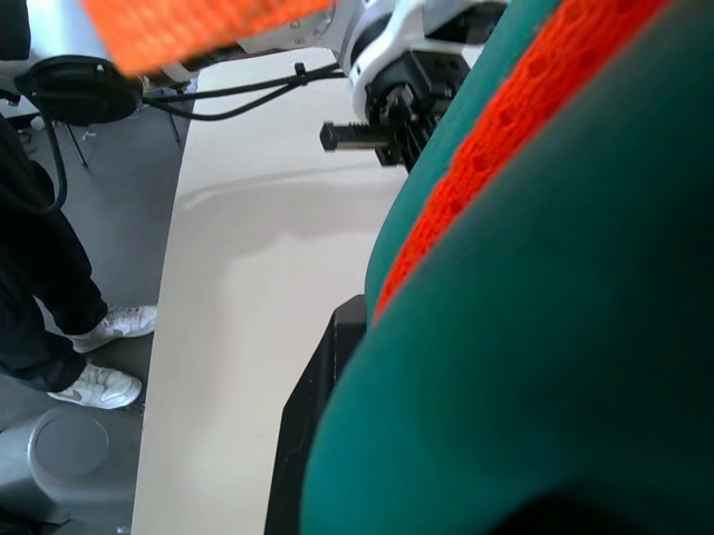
**Question:** Find out if the surface at <331, 330> is farther than 200 millimetres from the camera
**Answer:** No

**Question:** Quick one: depth of the surface at <413, 311> (mm)? A rough figure will do. Spell it out.
**Answer:** Sixty-one millimetres

**Question:** Which has more distance from the camera: the surface at <383, 446> or the surface at <143, 451>?
**Answer:** The surface at <143, 451>

**Question:** Need depth of the surface at <657, 26> from the camera. [mm] A rough figure will do. Spell it out.
**Answer:** Forty-six millimetres

**Question:** Determine whether the surface at <219, 279> is positioned farther from the camera than the surface at <376, 459>.
**Answer:** Yes

**Question:** Kindly provide the distance between the surface at <657, 26> and the surface at <219, 279>. [mm] A rough figure will do. Spell it out.
**Answer:** Three hundred seventeen millimetres

